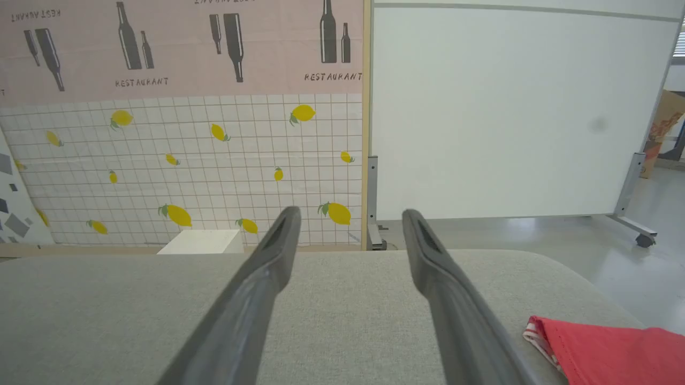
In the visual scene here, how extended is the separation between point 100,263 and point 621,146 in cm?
170.1

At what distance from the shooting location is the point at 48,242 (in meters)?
1.040

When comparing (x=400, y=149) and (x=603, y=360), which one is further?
(x=400, y=149)

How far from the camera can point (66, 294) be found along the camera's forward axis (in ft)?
1.199

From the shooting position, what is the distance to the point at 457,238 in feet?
3.913

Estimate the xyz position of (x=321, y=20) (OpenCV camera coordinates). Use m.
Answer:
(-0.060, -0.495, 0.755)

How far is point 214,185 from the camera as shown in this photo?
93.3 centimetres

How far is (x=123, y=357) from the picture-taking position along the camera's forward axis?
0.888 feet

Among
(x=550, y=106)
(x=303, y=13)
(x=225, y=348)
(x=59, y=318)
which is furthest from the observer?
(x=550, y=106)

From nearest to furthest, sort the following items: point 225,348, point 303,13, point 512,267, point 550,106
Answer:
point 225,348, point 512,267, point 303,13, point 550,106

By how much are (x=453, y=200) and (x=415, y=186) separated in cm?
17.8

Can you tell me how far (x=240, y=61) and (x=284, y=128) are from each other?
9.24 inches

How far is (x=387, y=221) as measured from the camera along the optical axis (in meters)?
1.183

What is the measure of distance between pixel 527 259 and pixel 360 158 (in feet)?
1.845

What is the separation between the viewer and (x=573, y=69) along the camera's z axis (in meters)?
0.940

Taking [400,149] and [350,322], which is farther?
[400,149]

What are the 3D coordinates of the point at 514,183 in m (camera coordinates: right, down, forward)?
(0.721, -0.033, 1.102)

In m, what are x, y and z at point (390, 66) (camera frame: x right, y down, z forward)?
(0.171, -0.450, 0.945)

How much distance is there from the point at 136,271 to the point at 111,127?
2.322 feet

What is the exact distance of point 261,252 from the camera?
0.279 ft

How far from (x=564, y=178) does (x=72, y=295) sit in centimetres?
152.3

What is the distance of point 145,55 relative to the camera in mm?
780

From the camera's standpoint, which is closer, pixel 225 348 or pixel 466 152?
pixel 225 348
